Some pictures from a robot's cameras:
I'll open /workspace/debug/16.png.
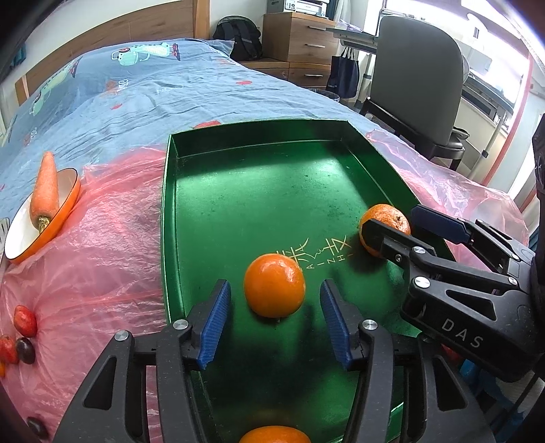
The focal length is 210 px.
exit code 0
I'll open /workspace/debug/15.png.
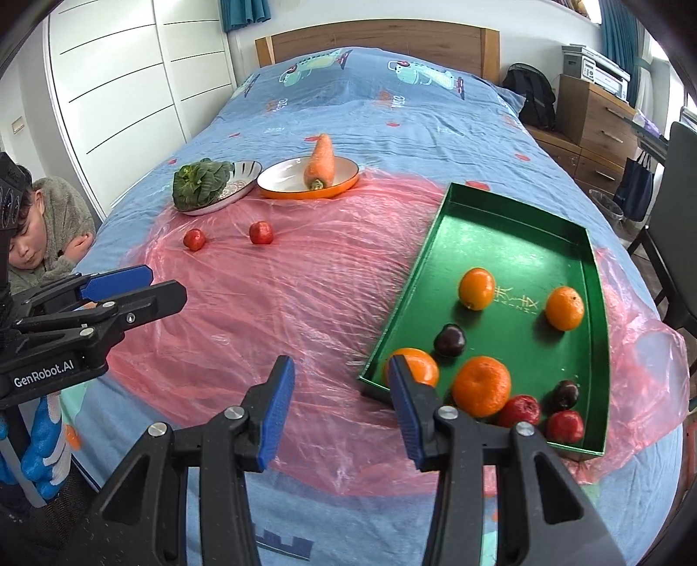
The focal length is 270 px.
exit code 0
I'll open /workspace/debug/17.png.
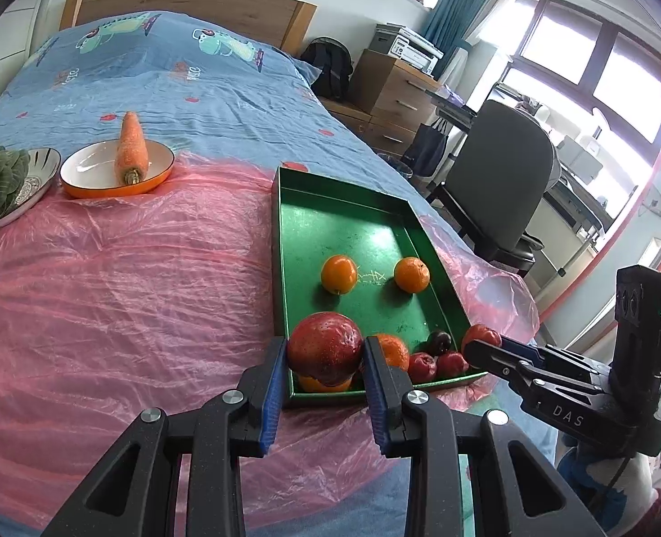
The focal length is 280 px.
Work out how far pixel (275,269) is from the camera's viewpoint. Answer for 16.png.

112 mm

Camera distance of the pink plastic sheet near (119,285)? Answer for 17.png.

184 mm

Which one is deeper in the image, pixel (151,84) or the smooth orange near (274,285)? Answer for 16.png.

Pixel (151,84)

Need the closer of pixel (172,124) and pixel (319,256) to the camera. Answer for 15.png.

Pixel (319,256)

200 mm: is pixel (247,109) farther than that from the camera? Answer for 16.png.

Yes

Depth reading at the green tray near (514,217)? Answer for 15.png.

309 mm

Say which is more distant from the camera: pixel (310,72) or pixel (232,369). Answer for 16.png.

Pixel (310,72)

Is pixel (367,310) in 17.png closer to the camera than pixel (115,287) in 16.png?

No

